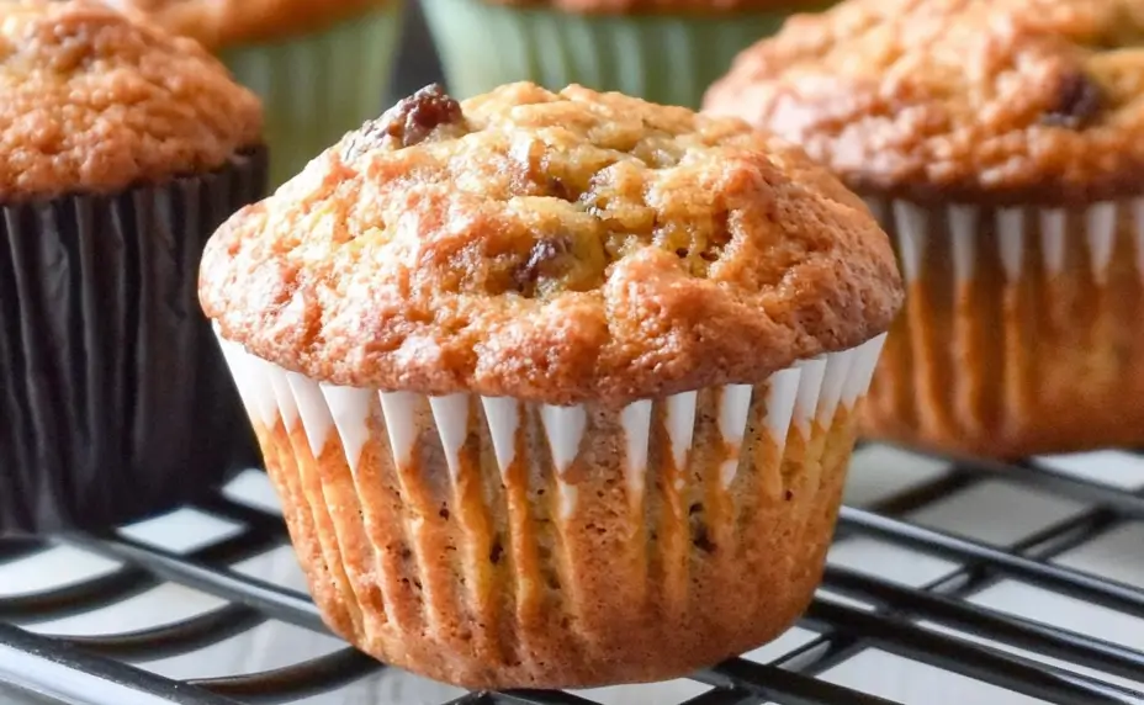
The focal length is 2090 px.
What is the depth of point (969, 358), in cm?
29.5
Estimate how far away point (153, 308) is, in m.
0.279
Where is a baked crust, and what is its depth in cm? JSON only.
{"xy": [550, 252], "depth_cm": 22.8}
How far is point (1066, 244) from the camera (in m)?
0.281
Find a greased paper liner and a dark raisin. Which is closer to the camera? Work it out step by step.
Greased paper liner: pixel (561, 423), depth ≈ 22.5 cm
Dark raisin: pixel (406, 122), depth ≈ 24.8 cm
Comparison: 22.5 < 24.8
Answer: greased paper liner
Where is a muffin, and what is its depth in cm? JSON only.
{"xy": [555, 380], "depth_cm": 21.8}
